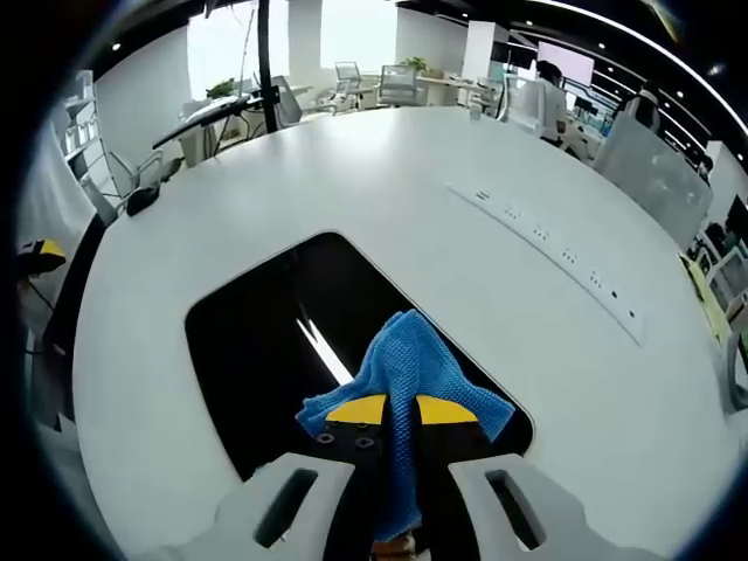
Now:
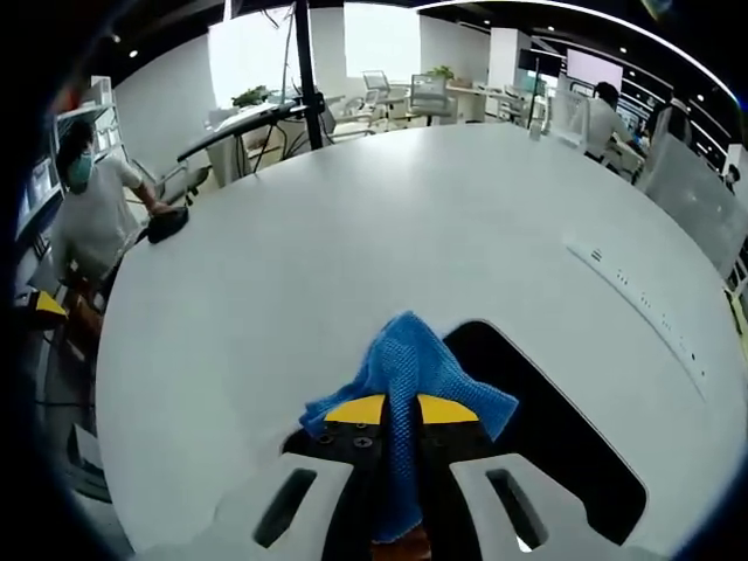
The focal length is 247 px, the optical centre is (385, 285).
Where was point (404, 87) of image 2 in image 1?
[376, 77]
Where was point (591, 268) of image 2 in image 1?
[475, 203]
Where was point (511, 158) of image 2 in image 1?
[435, 131]
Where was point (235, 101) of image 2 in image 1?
[209, 92]
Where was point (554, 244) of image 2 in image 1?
[437, 186]
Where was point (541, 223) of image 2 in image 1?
[432, 173]
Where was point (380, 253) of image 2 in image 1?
[284, 198]
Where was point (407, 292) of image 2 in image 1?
[292, 218]
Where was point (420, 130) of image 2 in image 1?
[360, 114]
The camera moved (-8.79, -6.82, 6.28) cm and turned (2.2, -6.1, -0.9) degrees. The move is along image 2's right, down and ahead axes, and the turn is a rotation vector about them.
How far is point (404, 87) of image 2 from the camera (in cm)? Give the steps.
Match in image 1: (376, 77)
Lens distortion: too large to triangulate
Estimated depth ≈ 282.0 cm
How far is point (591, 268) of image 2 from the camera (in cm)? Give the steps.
Match in image 1: (475, 203)
Lens distortion: too large to triangulate
Estimated depth ≈ 20.1 cm
